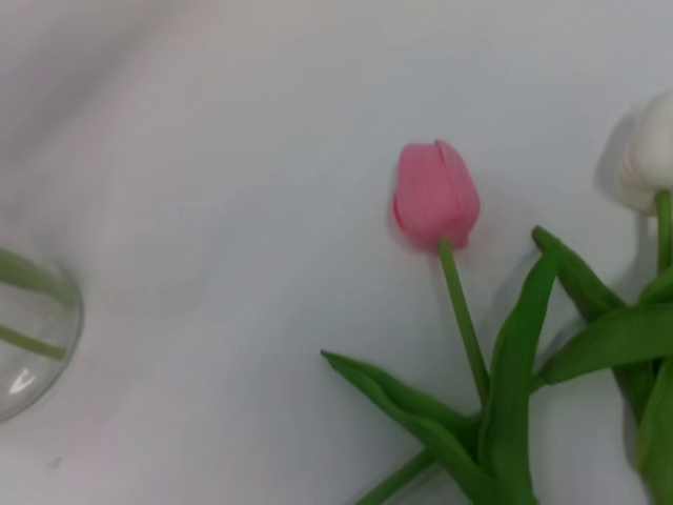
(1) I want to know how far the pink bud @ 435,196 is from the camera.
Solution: roughly 36.9 cm
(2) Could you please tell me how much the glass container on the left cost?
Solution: I'm afraid the photo can't show what the glass container cost.
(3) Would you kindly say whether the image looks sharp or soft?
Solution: Somewhat soft and blurry.
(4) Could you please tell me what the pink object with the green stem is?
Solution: It is a pink tulip, possibly an artificial one.
